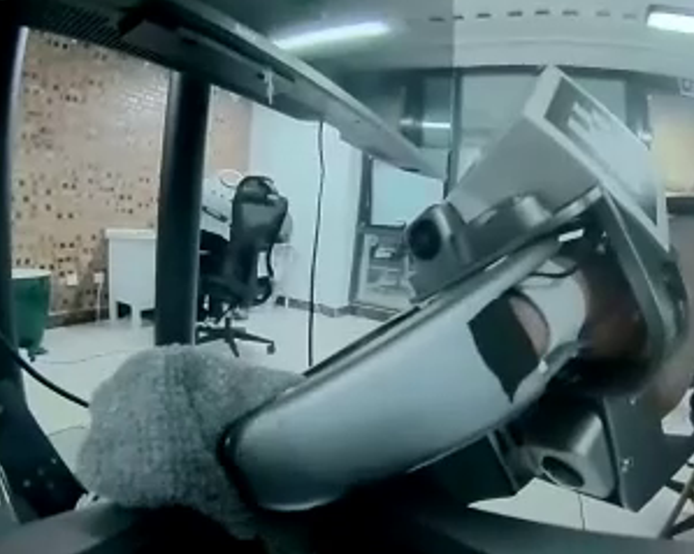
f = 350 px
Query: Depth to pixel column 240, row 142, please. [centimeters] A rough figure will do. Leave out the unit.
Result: 372
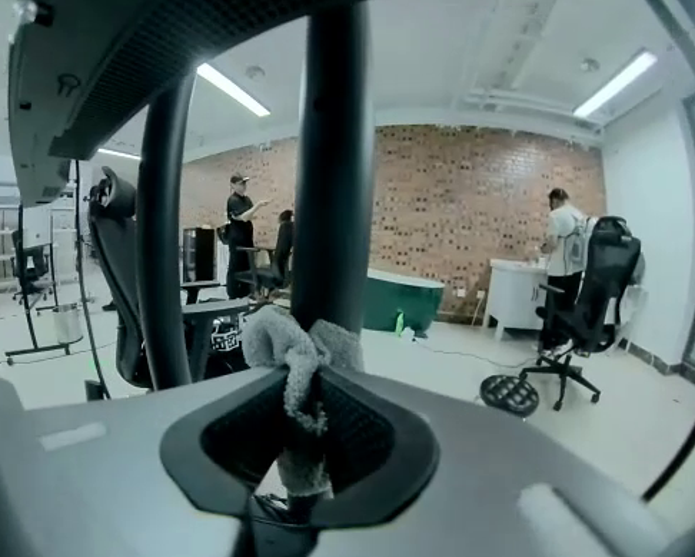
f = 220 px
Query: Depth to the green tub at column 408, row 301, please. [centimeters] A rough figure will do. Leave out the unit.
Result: 220
